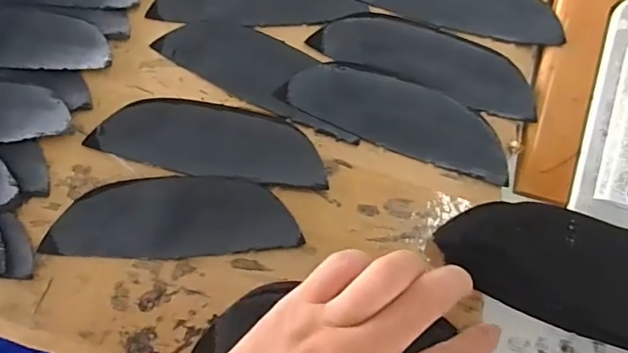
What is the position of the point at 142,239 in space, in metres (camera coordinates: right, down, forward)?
(-0.100, 0.037, 0.299)

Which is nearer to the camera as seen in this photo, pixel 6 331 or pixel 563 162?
pixel 6 331

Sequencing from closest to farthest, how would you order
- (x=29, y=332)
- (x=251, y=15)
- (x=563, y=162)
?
(x=29, y=332)
(x=563, y=162)
(x=251, y=15)

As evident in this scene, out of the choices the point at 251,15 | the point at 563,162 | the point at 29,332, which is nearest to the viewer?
the point at 29,332

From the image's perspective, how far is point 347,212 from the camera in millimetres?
302

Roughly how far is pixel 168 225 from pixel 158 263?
0.023 m

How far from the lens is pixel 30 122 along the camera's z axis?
320 mm

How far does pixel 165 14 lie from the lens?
1.148 feet

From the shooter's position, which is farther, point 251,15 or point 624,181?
point 251,15

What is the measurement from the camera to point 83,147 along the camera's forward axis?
319mm

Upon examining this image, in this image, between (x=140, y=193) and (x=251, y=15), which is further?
(x=251, y=15)

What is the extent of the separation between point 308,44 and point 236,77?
51 mm

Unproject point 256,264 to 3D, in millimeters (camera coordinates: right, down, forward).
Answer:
(-33, 50, 293)

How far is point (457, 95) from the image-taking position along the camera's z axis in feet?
1.056

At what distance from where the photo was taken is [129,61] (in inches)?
13.25

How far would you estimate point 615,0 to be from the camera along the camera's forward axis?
1.073 ft

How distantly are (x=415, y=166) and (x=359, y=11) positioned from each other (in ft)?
0.380

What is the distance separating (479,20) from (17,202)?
12.33 inches

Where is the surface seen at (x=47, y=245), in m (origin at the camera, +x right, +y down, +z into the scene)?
(-0.155, 0.040, 0.298)

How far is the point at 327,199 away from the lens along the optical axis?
305 mm

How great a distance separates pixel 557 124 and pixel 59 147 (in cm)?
30.9

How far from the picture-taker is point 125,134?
0.318 meters

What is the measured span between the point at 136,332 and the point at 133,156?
10.5 cm
